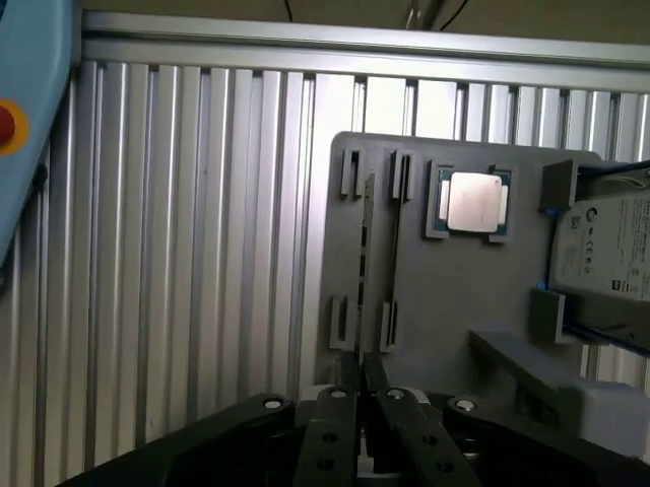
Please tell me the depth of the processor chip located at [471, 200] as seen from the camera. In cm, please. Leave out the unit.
28.8
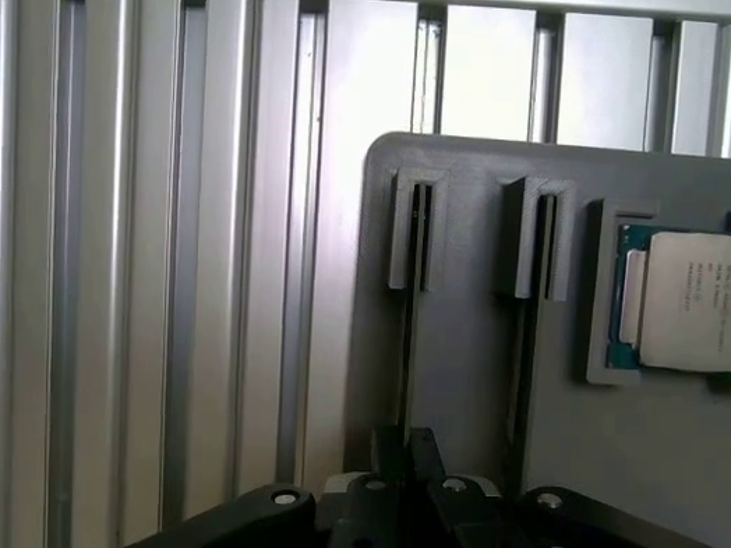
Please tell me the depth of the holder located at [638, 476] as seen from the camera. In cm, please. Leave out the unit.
18.1
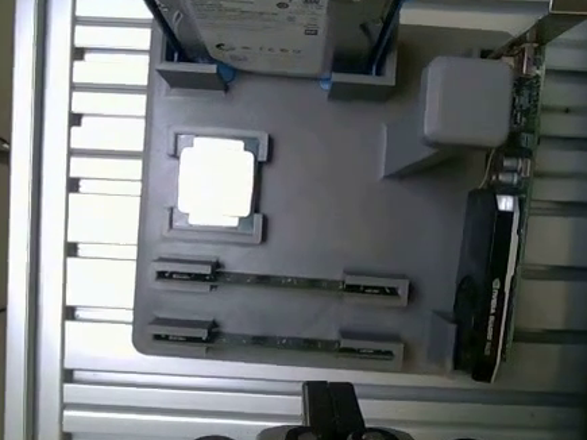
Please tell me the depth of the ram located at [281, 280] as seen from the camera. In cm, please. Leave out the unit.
31.4
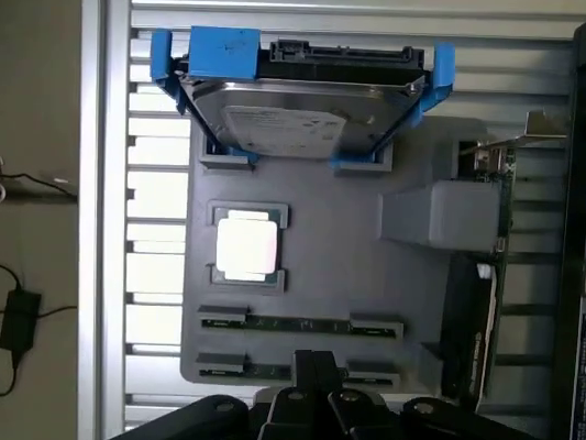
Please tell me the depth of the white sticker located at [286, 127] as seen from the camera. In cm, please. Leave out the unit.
22.7
